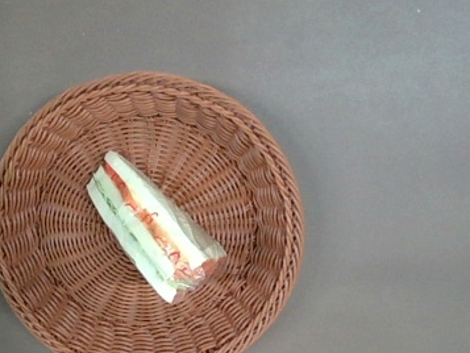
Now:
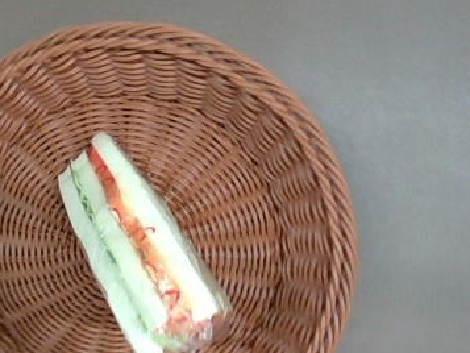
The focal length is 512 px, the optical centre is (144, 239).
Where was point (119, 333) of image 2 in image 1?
[149, 286]
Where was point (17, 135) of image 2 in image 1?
[52, 161]
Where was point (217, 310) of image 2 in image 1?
[207, 259]
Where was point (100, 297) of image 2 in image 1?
[131, 263]
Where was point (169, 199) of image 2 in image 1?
[166, 186]
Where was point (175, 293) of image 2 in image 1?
[176, 253]
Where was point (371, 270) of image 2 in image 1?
[323, 207]
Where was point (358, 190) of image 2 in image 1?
[303, 151]
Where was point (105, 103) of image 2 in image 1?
[109, 126]
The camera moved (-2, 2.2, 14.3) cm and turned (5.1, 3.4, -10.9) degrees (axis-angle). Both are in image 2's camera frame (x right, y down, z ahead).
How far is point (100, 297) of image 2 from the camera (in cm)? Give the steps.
In image 1: (131, 263)
Lens distortion: small
Corrected for the turn = (131, 263) rotated by (-5.1, -3.4, 10.9) degrees = (92, 303)
Shift in x = 92 - 100 = -8 px, too small to triangulate
Depth ≈ 37.0 cm
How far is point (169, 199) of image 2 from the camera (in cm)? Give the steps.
In image 1: (166, 186)
Lens distortion: small
Corrected for the turn = (166, 186) rotated by (-5.1, -3.4, 10.9) degrees = (141, 234)
Shift in y = 234 - 199 = 35 px
Pixels from centre = 234 - 239 = -5 px
Depth = (focal length * move down - pixels from centre * move ahead) / shift = (512 * 2.2 - (-5) * 14.3) / 35 = (1126.4 - (-71.5)) / 35 = 1197.9 / 35 = 34.2 cm
